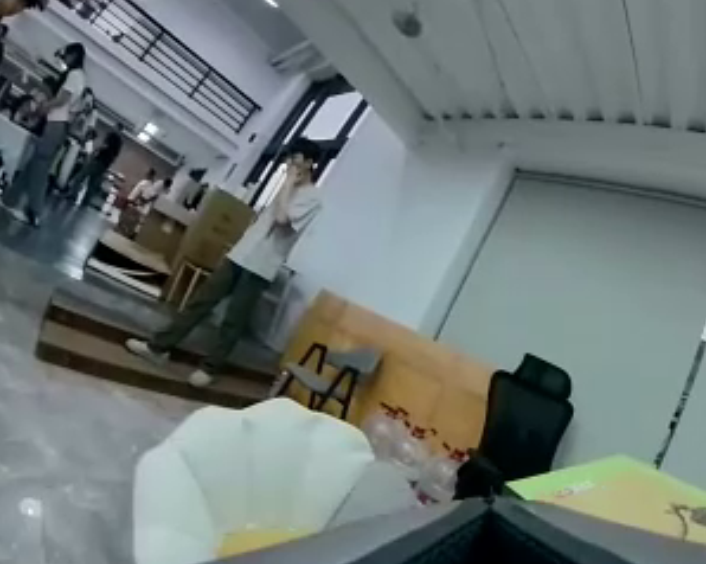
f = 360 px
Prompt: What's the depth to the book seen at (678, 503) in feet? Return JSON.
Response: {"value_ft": 0.5}

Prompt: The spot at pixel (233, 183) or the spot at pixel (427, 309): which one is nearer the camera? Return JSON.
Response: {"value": "spot at pixel (427, 309)"}

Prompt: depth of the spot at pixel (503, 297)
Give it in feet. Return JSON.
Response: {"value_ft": 6.9}

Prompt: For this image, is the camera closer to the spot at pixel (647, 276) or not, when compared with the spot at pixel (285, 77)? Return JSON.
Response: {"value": true}

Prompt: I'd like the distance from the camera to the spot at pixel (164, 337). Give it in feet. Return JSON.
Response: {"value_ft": 7.0}

